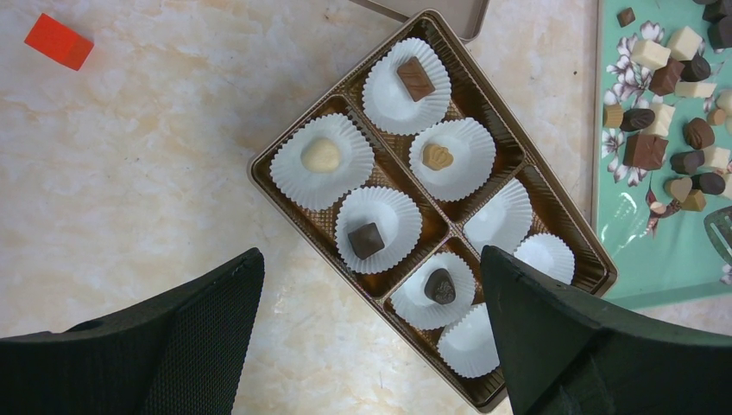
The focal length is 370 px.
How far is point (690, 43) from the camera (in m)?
0.398
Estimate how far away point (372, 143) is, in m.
0.327
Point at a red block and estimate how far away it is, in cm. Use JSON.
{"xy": [52, 38], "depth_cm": 26.3}
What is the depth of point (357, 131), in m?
0.324
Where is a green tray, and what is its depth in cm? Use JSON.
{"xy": [674, 270], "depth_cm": 45.9}
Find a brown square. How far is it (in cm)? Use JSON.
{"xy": [644, 147], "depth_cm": 40.5}
